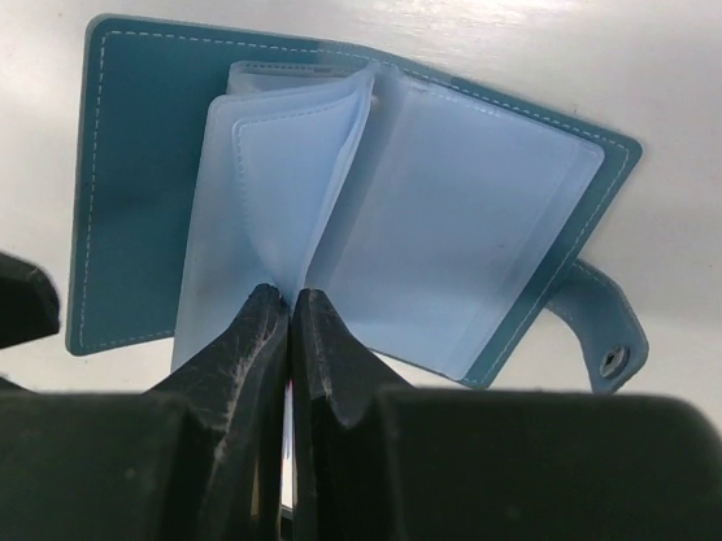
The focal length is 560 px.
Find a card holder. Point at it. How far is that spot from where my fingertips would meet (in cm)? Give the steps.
Where the fingertips would meet: pixel (290, 296), depth ≈ 14.9 cm
Card holder: pixel (164, 66), depth ≈ 13.6 cm
Forward = object depth - fingertip depth = 13.6 - 14.9 = -1.3 cm
Right of the fingertips ≈ -3.0 cm
Down from the fingertips ≈ -5.7 cm
Total distance = √(forward² + right² + down²) = √((-1.3)² + (-3.0)² + (-5.7)²) = 6.6 cm
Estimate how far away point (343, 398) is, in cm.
7.4
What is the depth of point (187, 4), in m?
0.206
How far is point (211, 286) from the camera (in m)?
0.150
